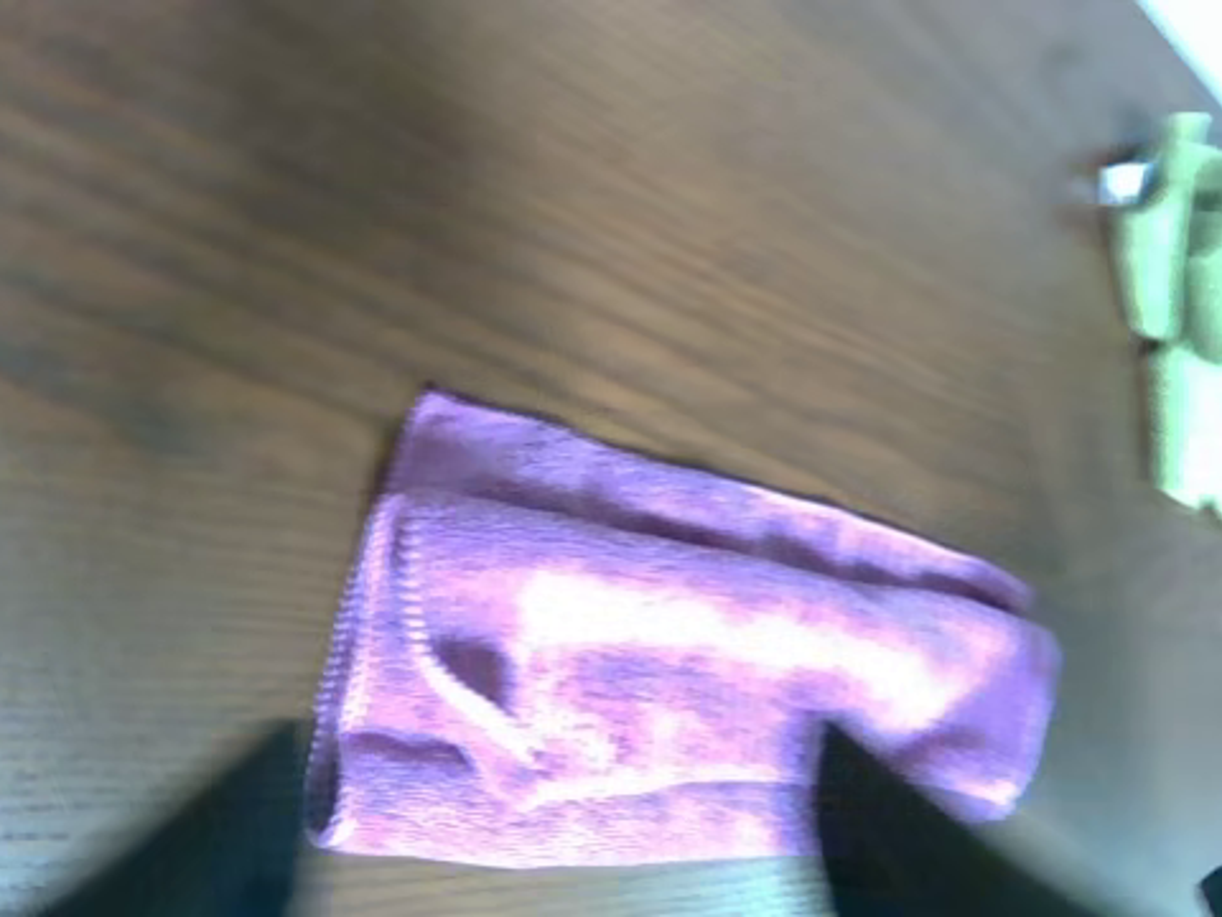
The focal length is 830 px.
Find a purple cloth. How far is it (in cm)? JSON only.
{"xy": [625, 615], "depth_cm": 22.7}
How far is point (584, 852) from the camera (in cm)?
22.7
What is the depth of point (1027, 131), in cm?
38.8
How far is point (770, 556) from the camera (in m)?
0.277
